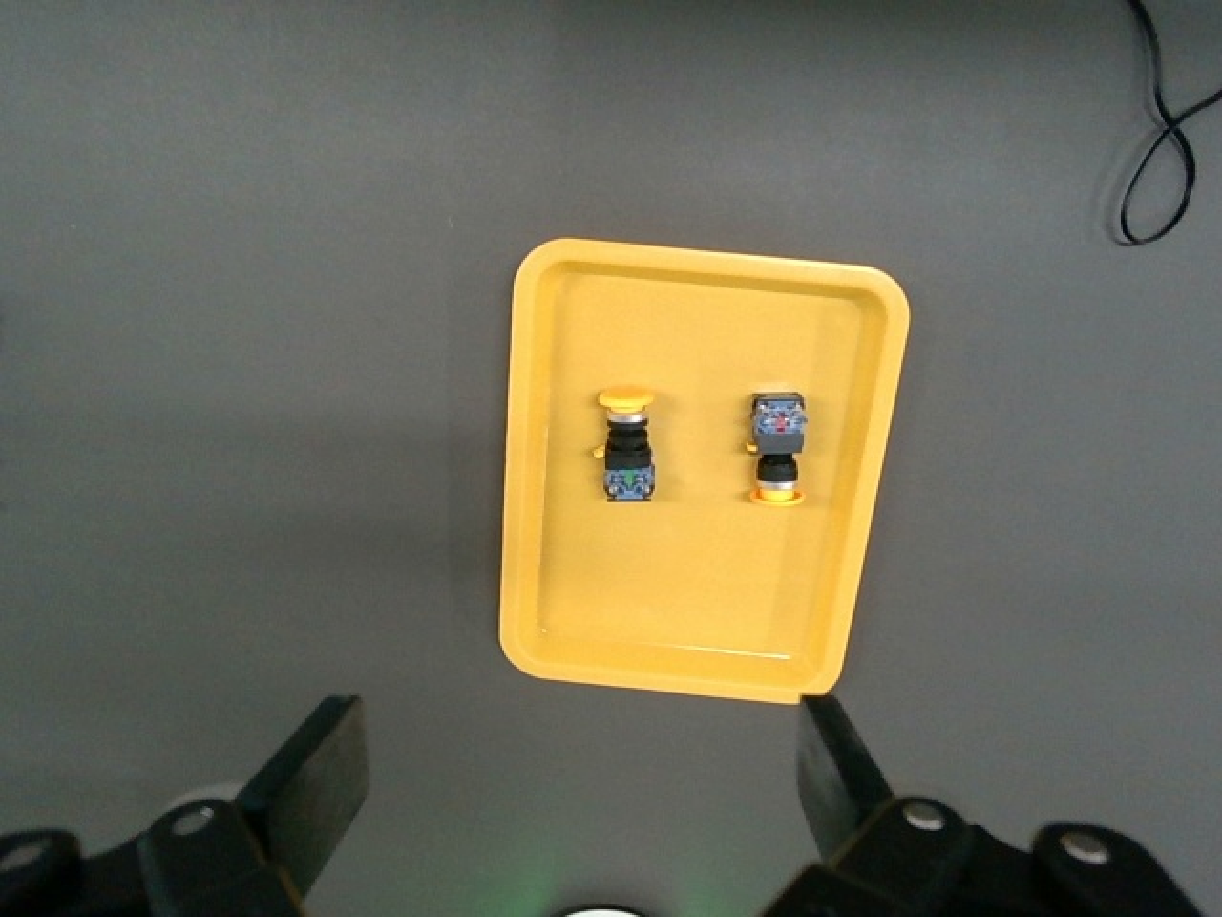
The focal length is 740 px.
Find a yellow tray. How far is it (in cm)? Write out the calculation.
Location: (697, 591)
Opposite edges: (675, 690), (716, 253)
Size in pixels = sqrt((716 - 675)**2 + (690 - 253)**2) = 439 px
Real size ~ 33.5 cm
Depth = focal length * real size / size in pixels = 740 * 33.5 / 439 = 56.5 cm
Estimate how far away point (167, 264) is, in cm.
53.7
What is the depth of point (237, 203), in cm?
52.2
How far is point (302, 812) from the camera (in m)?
0.12
